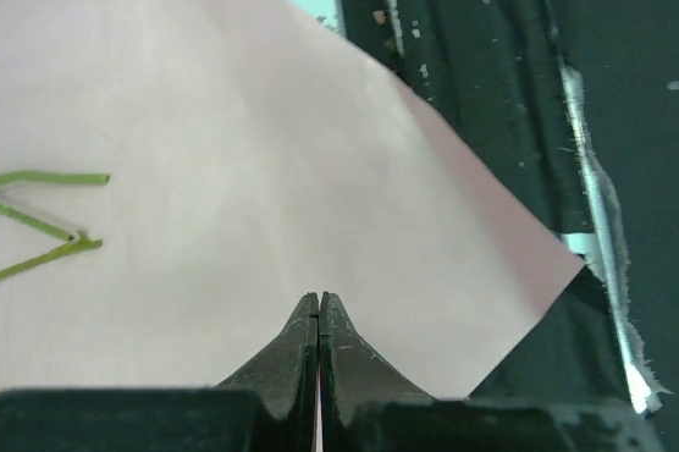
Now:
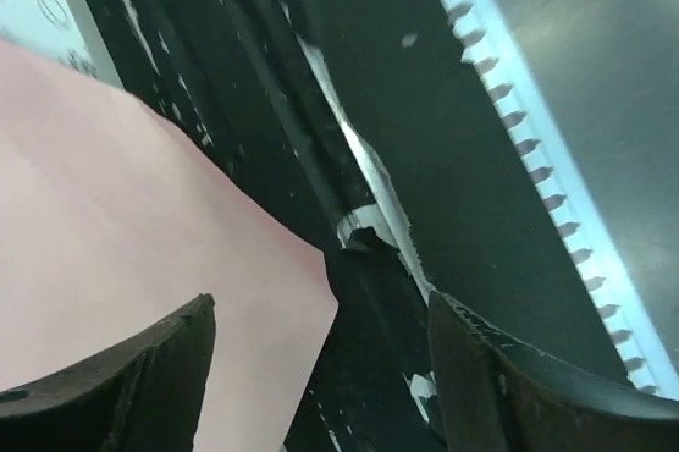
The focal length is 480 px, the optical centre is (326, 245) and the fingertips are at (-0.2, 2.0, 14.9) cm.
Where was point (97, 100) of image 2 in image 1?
[345, 63]
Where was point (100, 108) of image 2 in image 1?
[347, 72]
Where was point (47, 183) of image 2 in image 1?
[260, 131]
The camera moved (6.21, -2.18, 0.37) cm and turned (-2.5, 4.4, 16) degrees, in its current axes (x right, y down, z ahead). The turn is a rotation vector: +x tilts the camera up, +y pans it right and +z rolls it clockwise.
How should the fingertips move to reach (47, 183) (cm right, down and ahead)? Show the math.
Match in image 1: (260, 131)
Lens distortion: small
Without the rotation = (260, 131) rotated by (2.5, -4.4, -16) degrees = (189, 135)
Shift in x = 189 − 47 = 142 px
Pixels from centre = 189 − 326 = -137 px
Depth = (focal length × move right − pixels from centre × move ahead) / shift = (480 × 6.21 − (-137) × 0.37) / 142 = (2980.8 − (-50.69)) / 142 = 3031.49 / 142 = 21.3 cm
Right of the camera = (x − centre x) × depth / focal length = (47 − 326) × 21.3 / 480 = -12.4 cm
Down from the camera = (y − centre y) × depth / focal length = (183 − 245) × 21.3 / 480 = -2.8 cm
Offset = (right, down, depth) − fingertips = (-12.4, -2.8, 21.3) − (-0.2, 2.0, 14.9) = (-12.2, -4.8, 6.4) cm
Between the fingers? no
